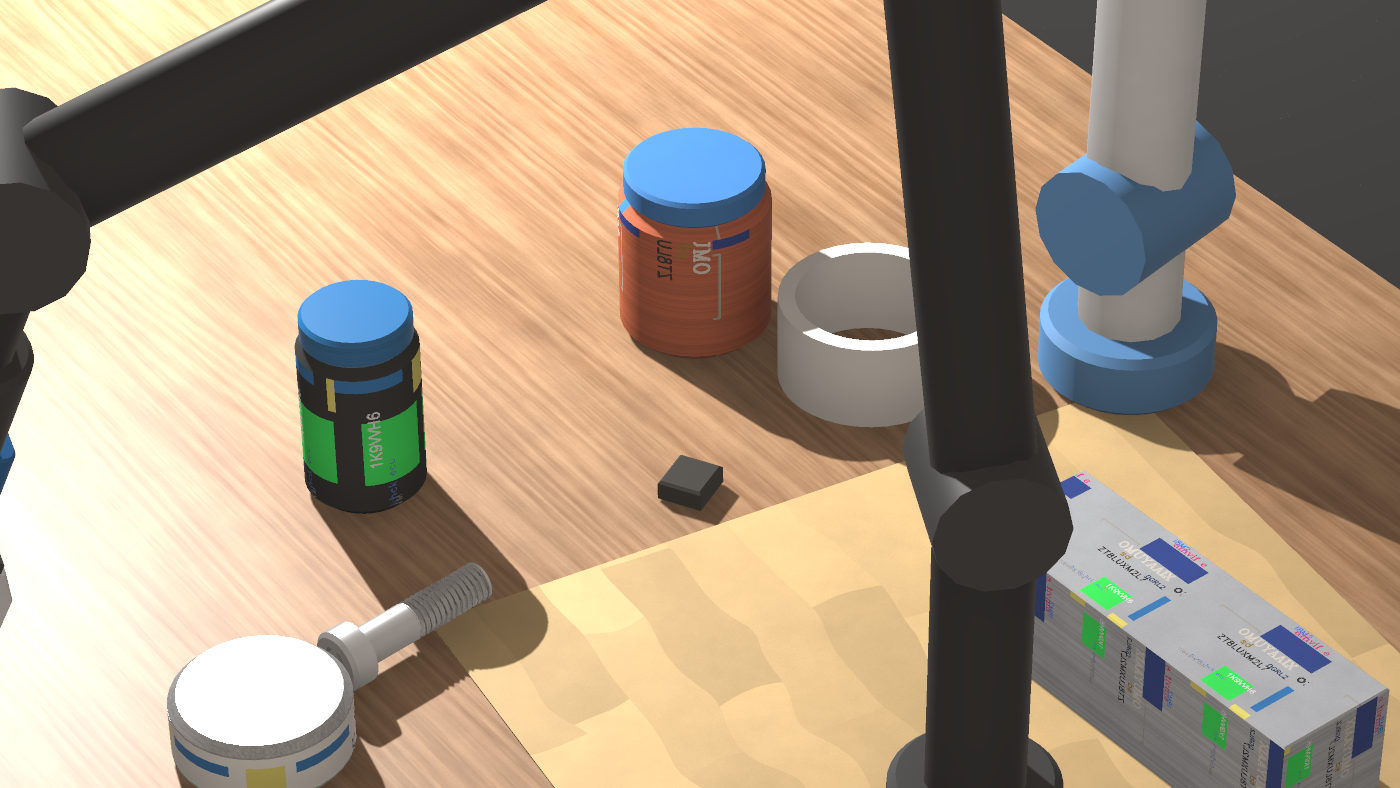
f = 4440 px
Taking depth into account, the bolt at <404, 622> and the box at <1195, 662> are 0.37 m apart.
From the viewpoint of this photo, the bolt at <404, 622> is 2.08 m away.
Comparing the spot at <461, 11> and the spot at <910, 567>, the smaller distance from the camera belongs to the spot at <461, 11>.
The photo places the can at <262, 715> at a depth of 2.01 m.
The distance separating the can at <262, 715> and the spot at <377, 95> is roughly 0.57 m.
